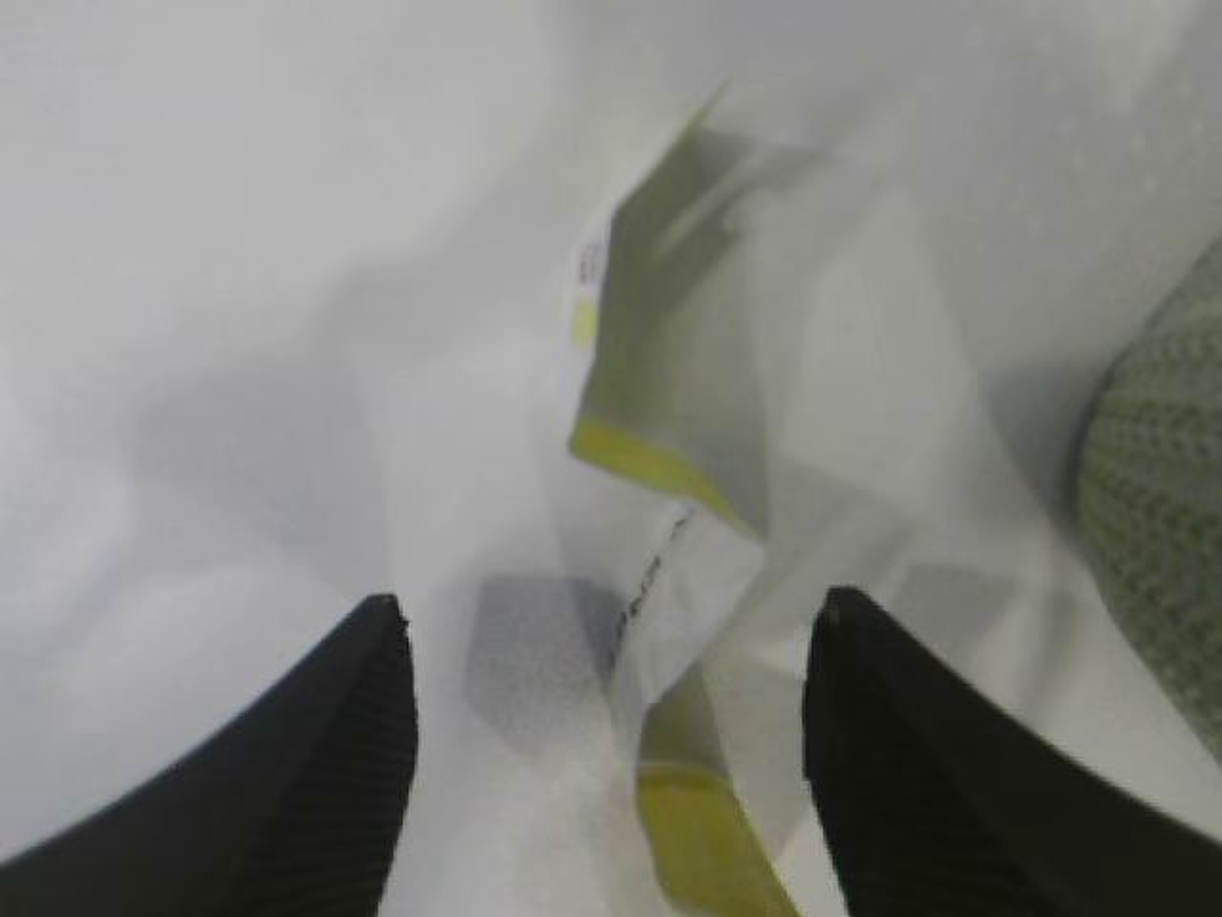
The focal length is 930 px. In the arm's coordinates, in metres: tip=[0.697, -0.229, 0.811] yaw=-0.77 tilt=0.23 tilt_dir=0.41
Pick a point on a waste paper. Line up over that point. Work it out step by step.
Waste paper: pixel (671, 575)
Spot straight below the gripper: (594, 575)
Gap right in the image ≈ 0.011 m
Gap up in the image ≈ 0.000 m
Image right, in the arm's axes = (cos(yaw), sin(yaw)) = (cos(-0.77), sin(-0.77)) = (0.718, -0.696)
Image up, in the arm's axes = (-sin(yaw), cos(yaw)) = (0.696, 0.718)
Move = gap right × image right + gap up × image up = 0.011 × (0.718, -0.696) + 0.000 × (0.696, 0.718) = (0.008, -0.008) m
Target = tip + move = (0.697, -0.229) + (0.008, -0.008) = (0.705, -0.237) m
Length of the move = √(0.008² + (-0.008)²) = 0.011 m
Lined up before moving (within 0.02 m)? 0.011 < 0.02, so yes
